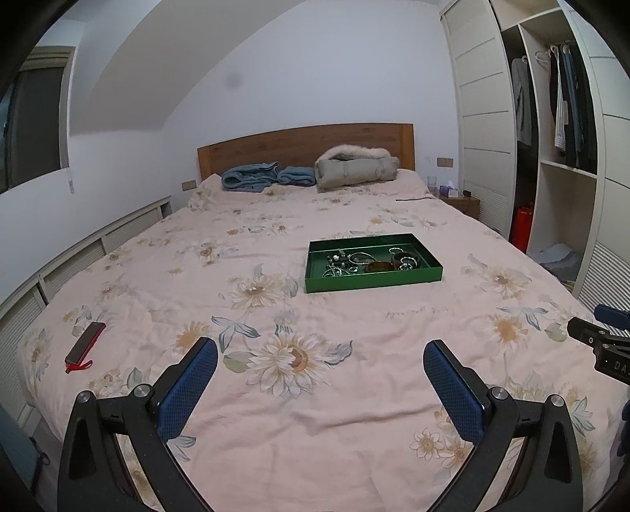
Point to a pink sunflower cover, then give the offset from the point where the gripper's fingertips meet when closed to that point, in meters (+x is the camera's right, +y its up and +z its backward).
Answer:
[275, 315], offset (-0.084, -0.053, -0.307)

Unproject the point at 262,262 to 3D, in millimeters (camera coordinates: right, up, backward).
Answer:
(-160, 14, -649)

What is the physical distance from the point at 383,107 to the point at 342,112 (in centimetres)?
34.8

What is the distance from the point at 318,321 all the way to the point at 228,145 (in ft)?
6.40

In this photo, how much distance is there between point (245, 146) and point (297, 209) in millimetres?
1102

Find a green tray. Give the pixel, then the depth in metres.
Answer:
[374,281], 0.491 metres

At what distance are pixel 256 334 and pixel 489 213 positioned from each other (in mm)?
1861

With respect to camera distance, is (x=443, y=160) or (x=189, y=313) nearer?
(x=189, y=313)

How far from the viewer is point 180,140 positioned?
1.77 metres

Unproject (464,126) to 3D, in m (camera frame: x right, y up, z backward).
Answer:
(1.239, 1.220, -1.553)

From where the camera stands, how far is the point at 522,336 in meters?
0.29

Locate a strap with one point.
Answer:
(80, 367)

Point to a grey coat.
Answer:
(354, 167)

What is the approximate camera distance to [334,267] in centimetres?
58.7

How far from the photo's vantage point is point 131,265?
2.428ft

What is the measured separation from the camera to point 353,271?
562mm

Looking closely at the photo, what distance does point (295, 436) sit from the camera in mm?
233

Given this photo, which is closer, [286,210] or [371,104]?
[286,210]

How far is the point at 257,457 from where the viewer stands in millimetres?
206

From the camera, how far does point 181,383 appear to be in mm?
71

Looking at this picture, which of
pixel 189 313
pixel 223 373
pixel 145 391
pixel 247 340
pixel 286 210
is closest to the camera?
pixel 145 391
